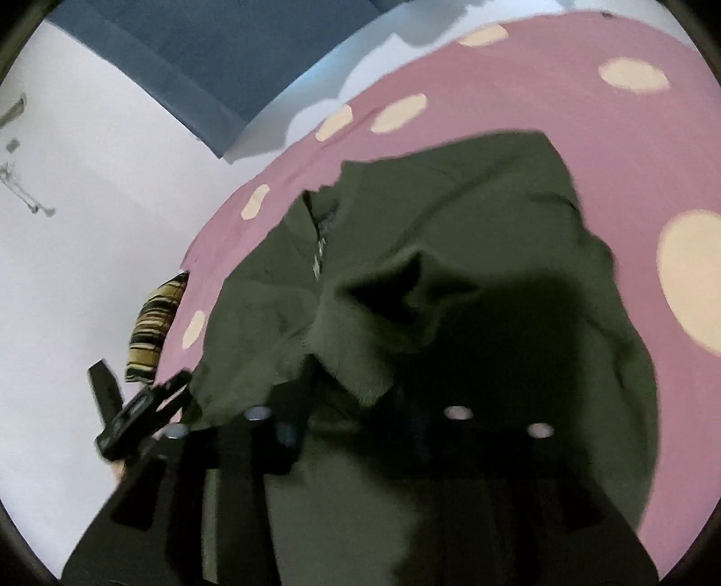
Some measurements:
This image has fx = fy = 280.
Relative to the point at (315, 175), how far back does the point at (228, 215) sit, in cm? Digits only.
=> 32.3
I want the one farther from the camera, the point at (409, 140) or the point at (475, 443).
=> point at (409, 140)
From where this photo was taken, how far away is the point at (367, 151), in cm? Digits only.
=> 38.3
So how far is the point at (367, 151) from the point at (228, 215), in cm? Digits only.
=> 58.2
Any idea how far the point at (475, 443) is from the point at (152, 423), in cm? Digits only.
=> 37.5
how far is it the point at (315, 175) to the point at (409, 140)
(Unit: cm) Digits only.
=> 20.1
